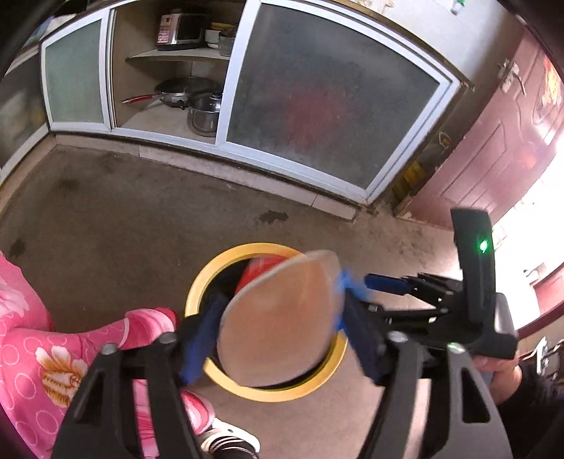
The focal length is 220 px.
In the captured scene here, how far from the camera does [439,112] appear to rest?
416mm

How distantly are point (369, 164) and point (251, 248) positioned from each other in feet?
1.730

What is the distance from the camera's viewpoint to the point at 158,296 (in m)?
0.522

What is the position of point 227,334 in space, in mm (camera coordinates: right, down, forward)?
(-29, 52, 108)

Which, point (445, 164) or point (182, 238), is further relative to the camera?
point (445, 164)

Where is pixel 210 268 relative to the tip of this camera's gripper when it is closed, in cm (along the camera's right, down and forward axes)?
(-11.4, 1.1, 20.5)

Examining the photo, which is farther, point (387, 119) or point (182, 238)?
point (182, 238)

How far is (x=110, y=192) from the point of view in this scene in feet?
2.085

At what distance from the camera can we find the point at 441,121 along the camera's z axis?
43.7cm

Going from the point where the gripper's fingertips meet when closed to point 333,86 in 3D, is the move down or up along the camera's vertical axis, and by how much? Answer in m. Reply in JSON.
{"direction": "up", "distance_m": 0.457}

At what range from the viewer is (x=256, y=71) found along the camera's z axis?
18.34 inches

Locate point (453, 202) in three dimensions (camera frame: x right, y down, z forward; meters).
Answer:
(0.955, -0.207, 0.913)

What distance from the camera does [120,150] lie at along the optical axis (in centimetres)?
72.6

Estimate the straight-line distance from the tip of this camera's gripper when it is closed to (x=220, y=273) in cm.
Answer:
25.1

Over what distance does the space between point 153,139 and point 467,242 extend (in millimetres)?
904

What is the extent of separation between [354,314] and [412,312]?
6.9cm

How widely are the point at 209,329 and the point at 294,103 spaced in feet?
2.064

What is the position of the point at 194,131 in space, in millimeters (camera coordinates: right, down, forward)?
(-337, -419, 718)

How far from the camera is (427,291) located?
0.171 metres

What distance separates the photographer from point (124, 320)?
0.147 metres

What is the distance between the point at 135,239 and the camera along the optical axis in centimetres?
58.3

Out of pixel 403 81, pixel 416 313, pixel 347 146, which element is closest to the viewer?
pixel 416 313

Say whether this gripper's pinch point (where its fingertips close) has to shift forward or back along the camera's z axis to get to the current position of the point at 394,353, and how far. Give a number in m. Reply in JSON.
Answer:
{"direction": "back", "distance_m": 0.063}

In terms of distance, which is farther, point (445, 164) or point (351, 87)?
point (445, 164)

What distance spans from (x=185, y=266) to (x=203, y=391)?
1.180 ft

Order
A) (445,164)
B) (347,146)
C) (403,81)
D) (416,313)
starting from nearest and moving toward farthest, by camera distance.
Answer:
(416,313) → (403,81) → (347,146) → (445,164)

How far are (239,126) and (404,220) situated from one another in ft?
3.107
